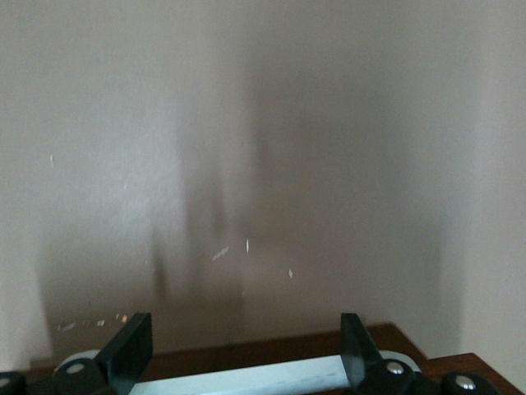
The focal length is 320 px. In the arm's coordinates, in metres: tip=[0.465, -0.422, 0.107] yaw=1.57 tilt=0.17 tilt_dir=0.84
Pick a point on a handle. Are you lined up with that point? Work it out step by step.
Handle: at (246, 380)
Going straight down, the gripper lands at: (237, 247)
Error right in the picture ≈ -0.002 m
Error up in the picture ≈ -0.022 m
Picture right, in the arm's axes = (cos(yaw), sin(yaw)) = (cos(1.57), sin(1.57)) = (0.001, 1.000)
Picture up, in the arm's axes = (-sin(yaw), cos(yaw)) = (-1.000, 0.001)
Move = error right × picture right + error up × picture up = -0.002 × (0.001, 1.000) + (-0.022) × (-1.000, 0.001) = (0.022, -0.002) m
Goal = tip + move = (0.465, -0.422) + (0.022, -0.002) = (0.487, -0.424) m
Length of the move = √(0.022² + (-0.002)²) = 0.022 m
Lined up (within 0.02 m)? 0.022 ≥ 0.02, so no
